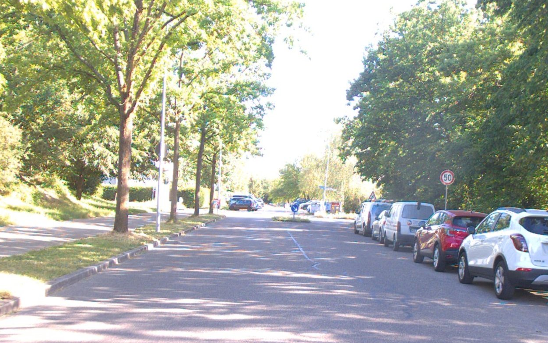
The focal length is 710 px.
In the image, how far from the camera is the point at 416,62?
32.3 metres

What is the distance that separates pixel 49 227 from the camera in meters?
27.6

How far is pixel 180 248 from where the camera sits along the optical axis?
72.7ft

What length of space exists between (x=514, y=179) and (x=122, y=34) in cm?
1348

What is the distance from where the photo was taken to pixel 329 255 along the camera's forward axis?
67.4 feet

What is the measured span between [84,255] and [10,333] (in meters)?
8.82

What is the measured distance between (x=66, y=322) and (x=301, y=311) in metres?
3.15

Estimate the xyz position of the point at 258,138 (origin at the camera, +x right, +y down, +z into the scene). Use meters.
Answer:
(-1.42, -2.81, 63.72)

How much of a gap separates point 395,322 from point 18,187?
96.6ft

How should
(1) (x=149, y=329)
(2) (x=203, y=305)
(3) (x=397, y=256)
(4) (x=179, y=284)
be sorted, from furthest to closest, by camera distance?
(3) (x=397, y=256), (4) (x=179, y=284), (2) (x=203, y=305), (1) (x=149, y=329)

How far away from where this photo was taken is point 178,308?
1005cm

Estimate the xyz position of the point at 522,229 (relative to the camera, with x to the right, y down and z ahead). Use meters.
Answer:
(4.52, 1.00, 12.55)

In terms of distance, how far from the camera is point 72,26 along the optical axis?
12189 mm

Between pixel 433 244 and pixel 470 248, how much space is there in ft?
12.3

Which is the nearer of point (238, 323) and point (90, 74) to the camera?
point (238, 323)

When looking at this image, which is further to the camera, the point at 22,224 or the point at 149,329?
the point at 22,224

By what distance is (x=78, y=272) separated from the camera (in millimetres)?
13505

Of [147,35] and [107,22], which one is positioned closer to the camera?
[107,22]

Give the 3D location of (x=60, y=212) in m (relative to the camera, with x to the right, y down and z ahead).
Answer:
(-10.47, 1.94, 35.39)

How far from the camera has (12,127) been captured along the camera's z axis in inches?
1335

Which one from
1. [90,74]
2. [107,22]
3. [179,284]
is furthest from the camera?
[90,74]

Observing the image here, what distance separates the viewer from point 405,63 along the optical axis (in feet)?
111

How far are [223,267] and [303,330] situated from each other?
8.02 m
